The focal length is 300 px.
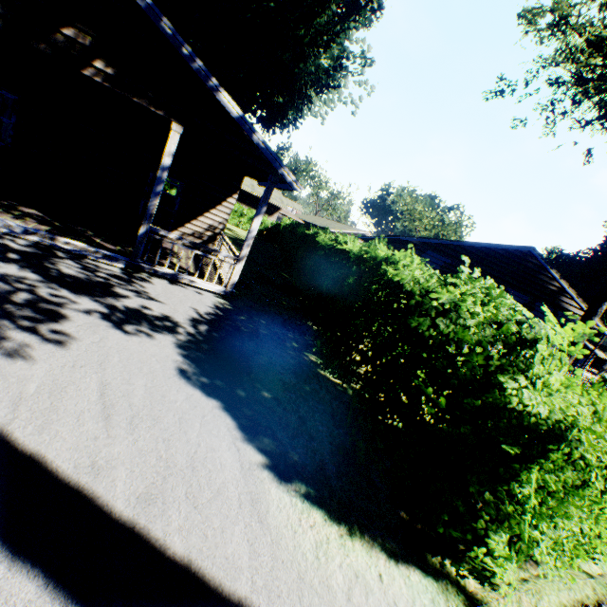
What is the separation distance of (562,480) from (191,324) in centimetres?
597

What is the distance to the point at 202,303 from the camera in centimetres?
758

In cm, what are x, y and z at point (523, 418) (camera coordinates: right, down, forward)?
(208, 109, 287)

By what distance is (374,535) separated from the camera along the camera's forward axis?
3.30m

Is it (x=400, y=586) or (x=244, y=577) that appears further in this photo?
(x=400, y=586)

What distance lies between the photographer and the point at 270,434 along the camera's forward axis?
13.5 ft

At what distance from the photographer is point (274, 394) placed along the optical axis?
5.09m

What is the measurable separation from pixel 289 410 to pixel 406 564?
7.73 ft

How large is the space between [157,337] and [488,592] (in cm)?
546

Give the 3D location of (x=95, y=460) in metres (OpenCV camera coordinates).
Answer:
(-1.89, 1.42, 2.75)

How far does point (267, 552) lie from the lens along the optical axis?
2.66 meters

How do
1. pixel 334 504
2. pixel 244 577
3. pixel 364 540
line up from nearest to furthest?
pixel 244 577 < pixel 364 540 < pixel 334 504

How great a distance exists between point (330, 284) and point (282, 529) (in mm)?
6034

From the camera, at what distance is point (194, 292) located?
26.4 feet

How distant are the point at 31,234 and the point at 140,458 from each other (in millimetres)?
6465

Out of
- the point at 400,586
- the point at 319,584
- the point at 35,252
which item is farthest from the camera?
the point at 35,252

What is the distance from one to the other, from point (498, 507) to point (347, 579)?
161 centimetres

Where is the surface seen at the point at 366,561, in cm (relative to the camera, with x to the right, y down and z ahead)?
(62, 253, 298)

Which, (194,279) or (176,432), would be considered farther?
(194,279)

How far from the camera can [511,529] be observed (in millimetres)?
3100

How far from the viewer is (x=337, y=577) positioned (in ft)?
8.91

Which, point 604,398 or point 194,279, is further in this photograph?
point 194,279

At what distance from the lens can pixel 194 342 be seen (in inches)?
218
